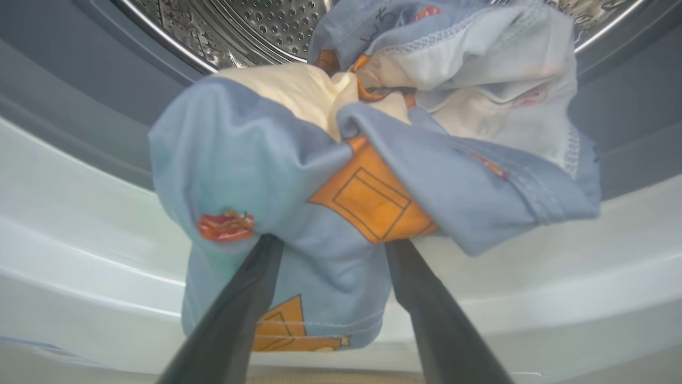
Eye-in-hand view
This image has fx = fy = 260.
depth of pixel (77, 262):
4.4 inches
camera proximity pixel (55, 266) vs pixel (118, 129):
pixel (118, 129)
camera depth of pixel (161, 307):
5.1 inches
